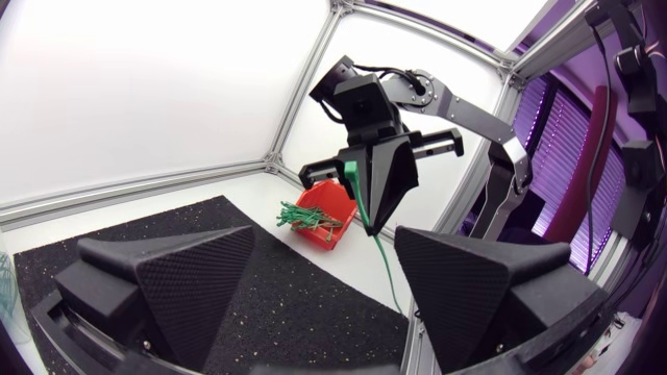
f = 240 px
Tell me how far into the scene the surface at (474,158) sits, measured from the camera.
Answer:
Roughly 675 millimetres from the viewpoint.
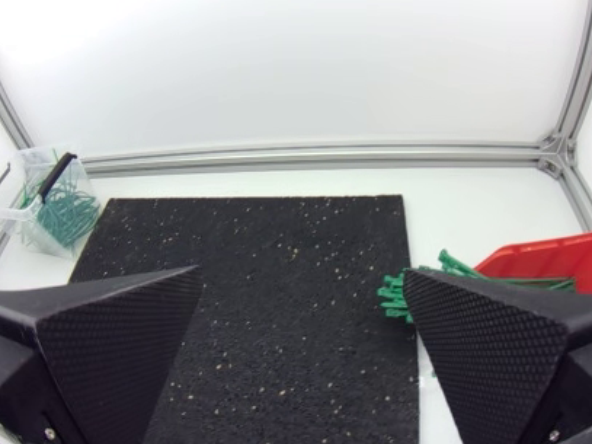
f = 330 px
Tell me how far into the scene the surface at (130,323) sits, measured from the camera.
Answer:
Roughly 76 millimetres from the viewpoint.
